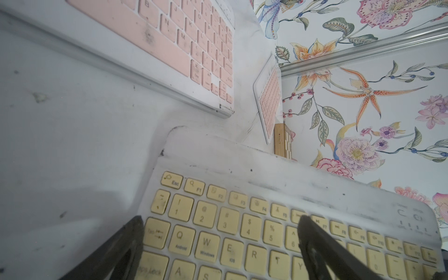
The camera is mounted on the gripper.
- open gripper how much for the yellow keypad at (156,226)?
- 13 mm
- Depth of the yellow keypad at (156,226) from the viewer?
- 92 mm
